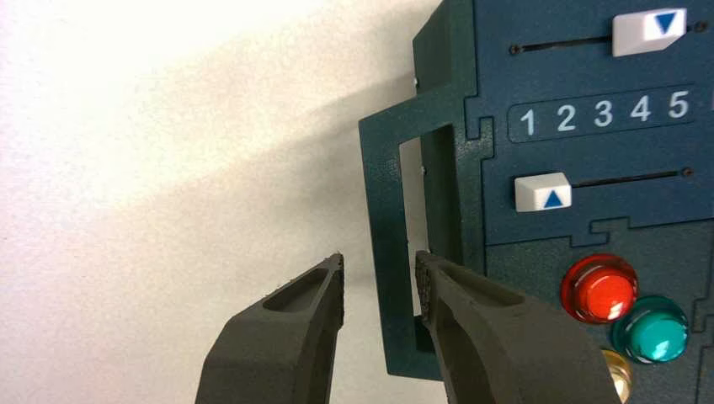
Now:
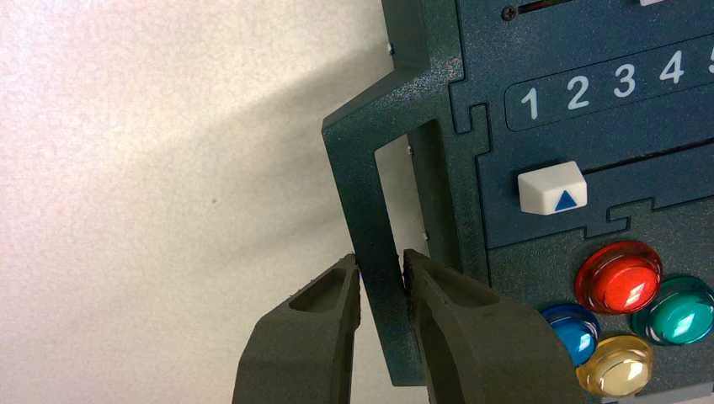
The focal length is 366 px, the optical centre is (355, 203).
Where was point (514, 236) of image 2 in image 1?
moved
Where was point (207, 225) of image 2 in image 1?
hidden
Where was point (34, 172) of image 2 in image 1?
[147, 251]
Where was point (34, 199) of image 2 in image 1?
[141, 273]
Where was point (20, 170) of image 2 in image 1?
[137, 248]
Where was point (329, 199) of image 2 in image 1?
hidden
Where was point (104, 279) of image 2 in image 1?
[181, 345]
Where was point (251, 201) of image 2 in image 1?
hidden
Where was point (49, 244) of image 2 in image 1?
[143, 311]
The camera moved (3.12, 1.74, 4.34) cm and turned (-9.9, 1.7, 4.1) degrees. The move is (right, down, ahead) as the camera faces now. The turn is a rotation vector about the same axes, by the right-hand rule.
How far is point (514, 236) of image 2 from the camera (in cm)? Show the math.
Same point in image 1: it moved, so can't triangulate
Depth by eye: about 13.5 cm
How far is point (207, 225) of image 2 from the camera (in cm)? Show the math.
Same point in image 1: hidden, so can't triangulate
Depth by eye: about 21.8 cm
